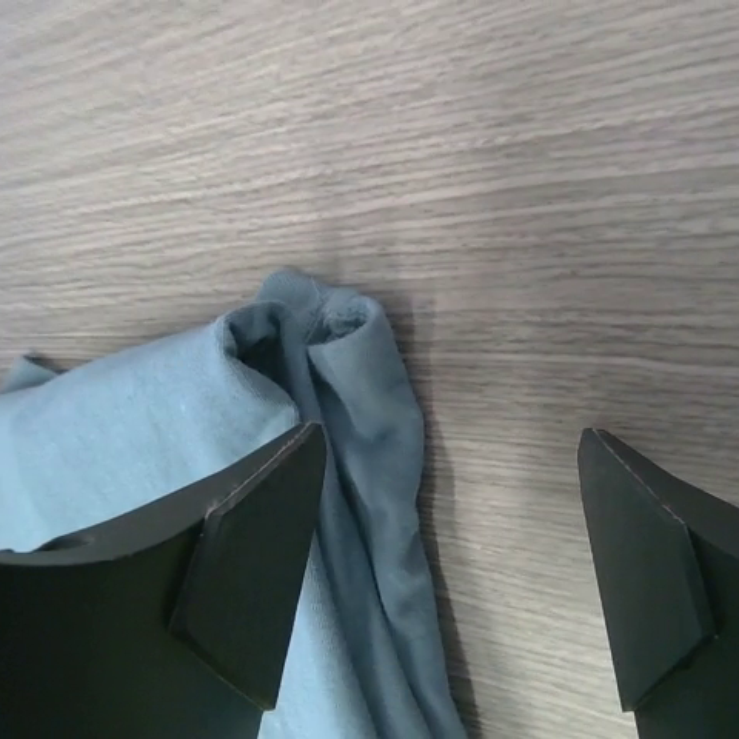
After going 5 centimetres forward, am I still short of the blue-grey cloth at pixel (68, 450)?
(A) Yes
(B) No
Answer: (B)
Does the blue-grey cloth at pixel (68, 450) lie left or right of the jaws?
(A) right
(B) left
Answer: (B)
